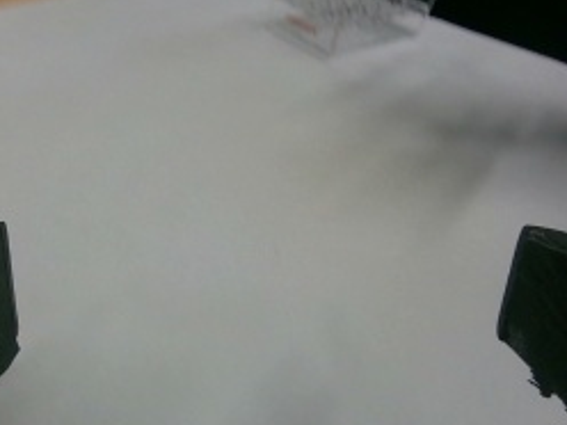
Input: How far does the camera sit from the point at column 110, row 177?
Output: It's about 27 cm away.
Input: camera to the point at column 266, row 202 distance pls
Output: It's roughly 28 cm from the lens.
Input: What's the range from the camera to the point at column 200, row 401?
Output: 18 cm from the camera.
Input: For this image, determine the depth of the point at column 152, row 23.
Output: Looks like 44 cm.
